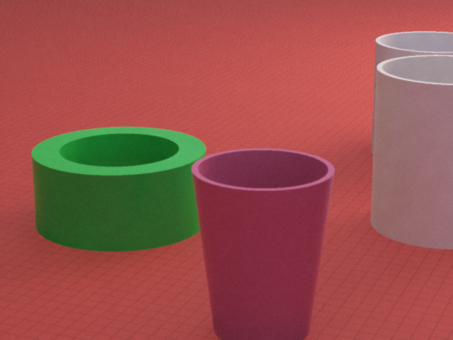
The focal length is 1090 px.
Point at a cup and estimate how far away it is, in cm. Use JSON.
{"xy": [262, 239], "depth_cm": 50.7}
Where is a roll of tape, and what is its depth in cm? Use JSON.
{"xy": [116, 193], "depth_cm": 64.6}
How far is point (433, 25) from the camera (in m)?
1.42
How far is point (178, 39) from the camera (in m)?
1.32
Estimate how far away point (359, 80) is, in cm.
110.5
